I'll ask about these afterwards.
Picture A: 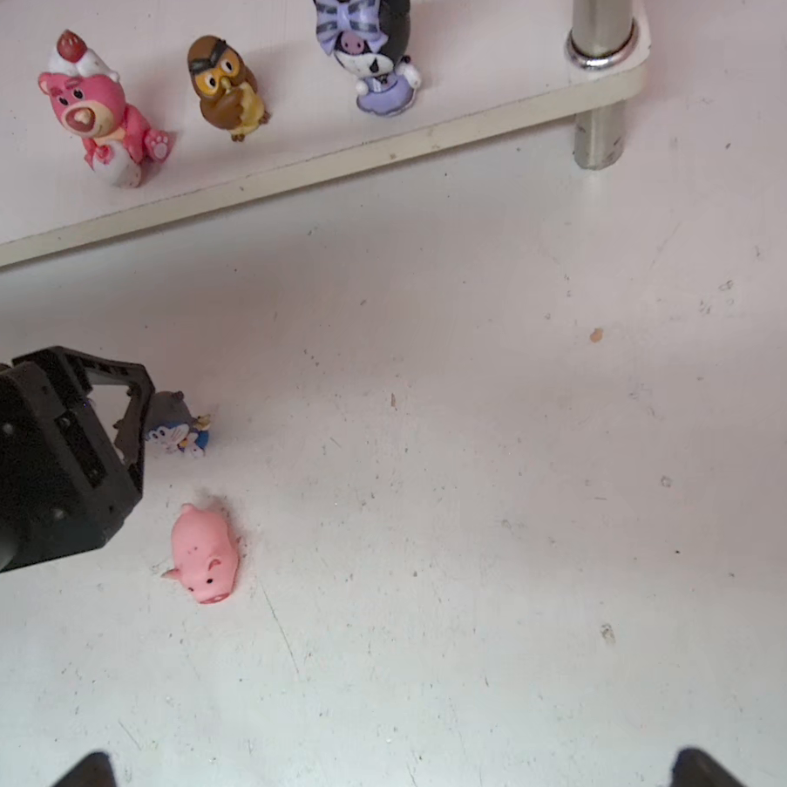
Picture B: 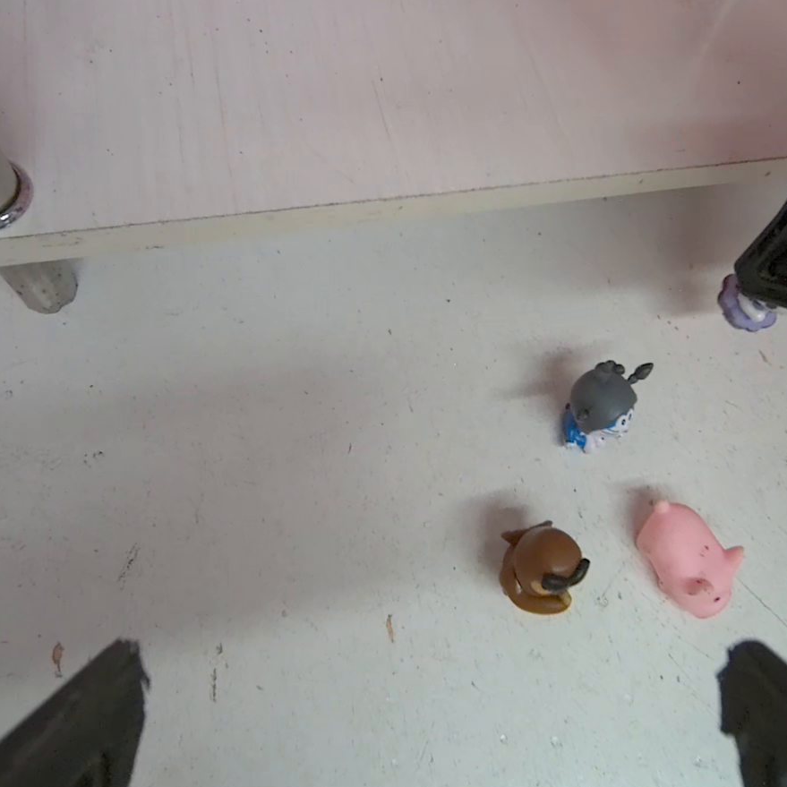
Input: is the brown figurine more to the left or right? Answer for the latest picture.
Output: right
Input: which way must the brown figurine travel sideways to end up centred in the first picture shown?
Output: right
